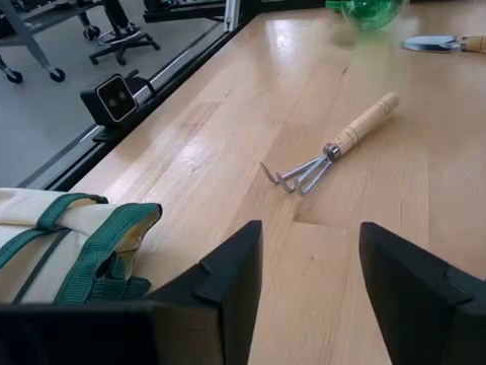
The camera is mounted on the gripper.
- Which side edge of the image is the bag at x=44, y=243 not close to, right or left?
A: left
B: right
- B
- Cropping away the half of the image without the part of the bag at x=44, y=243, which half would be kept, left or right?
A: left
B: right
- A
